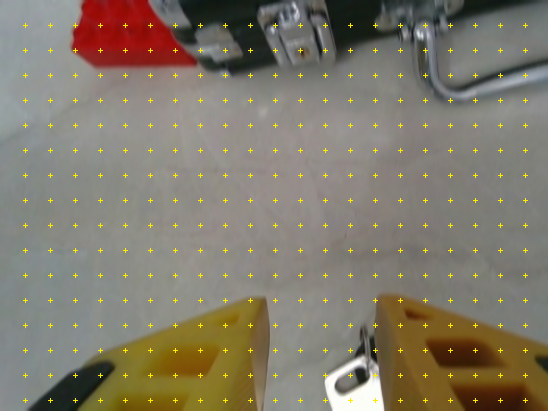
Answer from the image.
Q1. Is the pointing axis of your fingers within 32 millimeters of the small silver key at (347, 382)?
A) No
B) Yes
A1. A)

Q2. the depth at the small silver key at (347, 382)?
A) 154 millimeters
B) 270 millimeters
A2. A)

